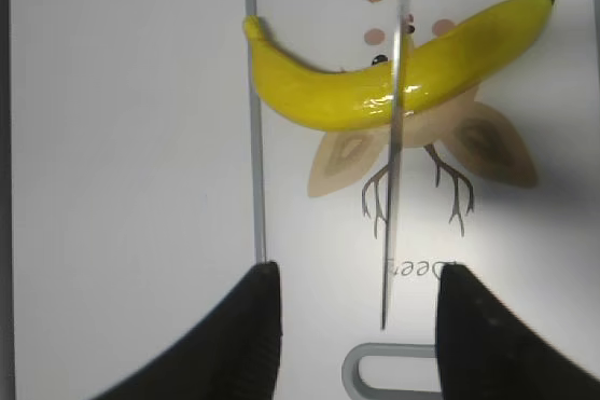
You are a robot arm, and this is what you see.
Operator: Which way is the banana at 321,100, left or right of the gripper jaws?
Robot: left
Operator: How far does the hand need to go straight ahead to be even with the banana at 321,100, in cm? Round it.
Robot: 20
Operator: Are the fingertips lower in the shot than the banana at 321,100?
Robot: yes
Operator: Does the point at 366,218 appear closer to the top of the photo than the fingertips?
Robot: yes
